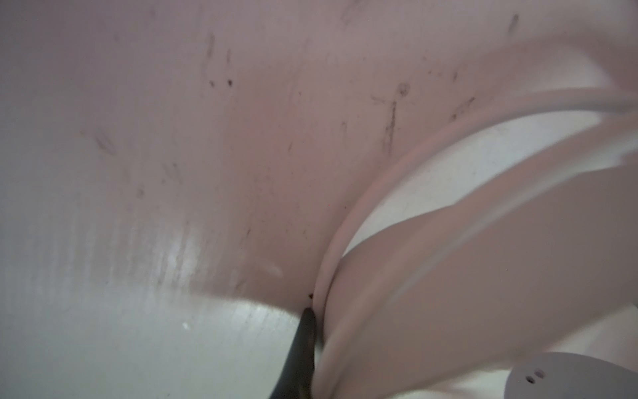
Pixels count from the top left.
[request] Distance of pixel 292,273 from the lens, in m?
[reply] 0.090
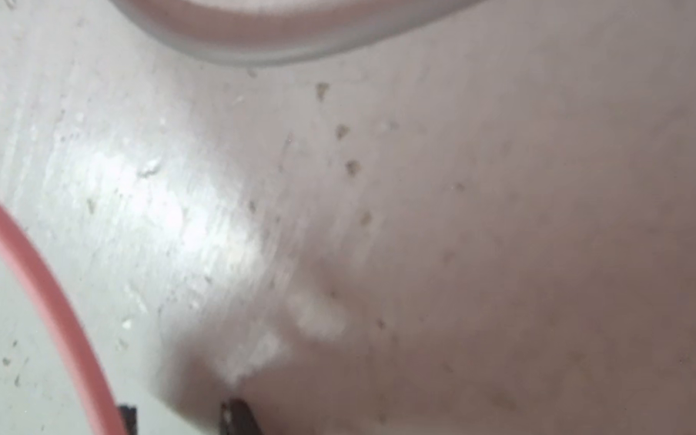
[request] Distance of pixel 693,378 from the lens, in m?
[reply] 0.081
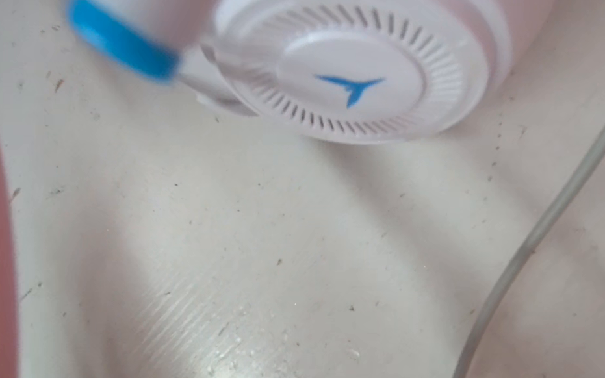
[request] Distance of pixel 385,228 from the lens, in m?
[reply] 0.161
